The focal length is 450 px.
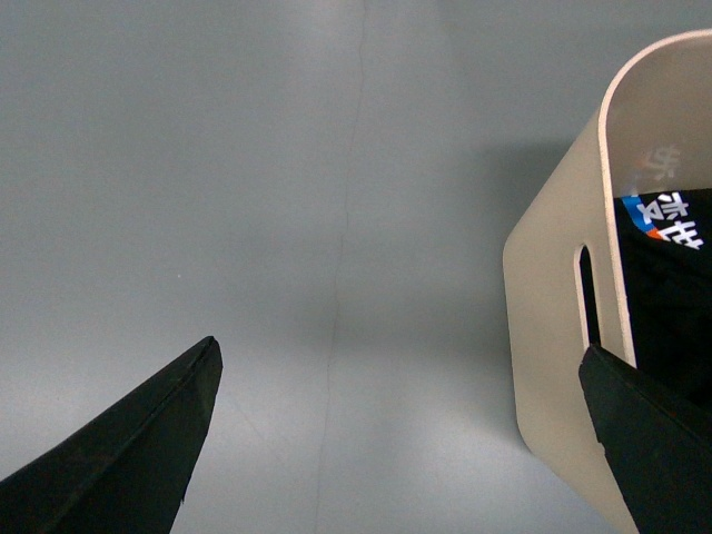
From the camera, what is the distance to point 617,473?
0.086m

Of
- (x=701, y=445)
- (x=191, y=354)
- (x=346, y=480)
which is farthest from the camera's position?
(x=346, y=480)

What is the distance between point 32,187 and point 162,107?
157mm

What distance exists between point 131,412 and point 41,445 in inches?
16.39

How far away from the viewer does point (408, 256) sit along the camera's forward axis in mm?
412

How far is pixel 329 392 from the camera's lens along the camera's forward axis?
1.263 ft

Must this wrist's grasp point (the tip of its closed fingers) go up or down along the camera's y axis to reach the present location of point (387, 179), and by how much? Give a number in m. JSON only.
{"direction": "up", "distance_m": 0.110}

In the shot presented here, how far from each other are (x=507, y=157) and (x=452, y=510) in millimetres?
322

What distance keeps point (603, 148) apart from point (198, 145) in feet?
1.253

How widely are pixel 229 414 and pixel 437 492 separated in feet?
0.614

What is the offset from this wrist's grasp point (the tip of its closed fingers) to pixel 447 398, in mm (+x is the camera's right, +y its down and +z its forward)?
(69, 89, 279)

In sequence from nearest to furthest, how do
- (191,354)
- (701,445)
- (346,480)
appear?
(701,445), (191,354), (346,480)

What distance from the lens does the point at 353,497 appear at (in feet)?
1.194

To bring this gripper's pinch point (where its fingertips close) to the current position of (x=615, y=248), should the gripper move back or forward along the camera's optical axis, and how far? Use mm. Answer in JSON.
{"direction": "forward", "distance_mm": 88}

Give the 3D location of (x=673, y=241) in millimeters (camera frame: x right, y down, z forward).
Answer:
(249, -25, 344)

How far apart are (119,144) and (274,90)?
0.171m

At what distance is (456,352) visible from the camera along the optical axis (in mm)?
389

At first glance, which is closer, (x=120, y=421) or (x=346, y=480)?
(x=120, y=421)

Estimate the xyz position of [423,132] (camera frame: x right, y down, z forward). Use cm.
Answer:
(6.8, -14.0, 44.3)

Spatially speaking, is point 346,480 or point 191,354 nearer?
point 191,354

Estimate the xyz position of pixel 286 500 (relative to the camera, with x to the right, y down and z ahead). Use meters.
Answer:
(-0.057, 0.187, 0.365)

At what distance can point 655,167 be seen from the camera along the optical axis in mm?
322

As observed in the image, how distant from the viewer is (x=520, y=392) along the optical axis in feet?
1.183

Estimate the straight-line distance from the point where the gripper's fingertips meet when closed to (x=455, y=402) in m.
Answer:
0.302

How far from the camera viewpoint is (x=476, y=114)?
17.52 inches

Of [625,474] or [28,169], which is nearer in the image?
[625,474]

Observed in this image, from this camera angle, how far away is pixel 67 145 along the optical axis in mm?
465
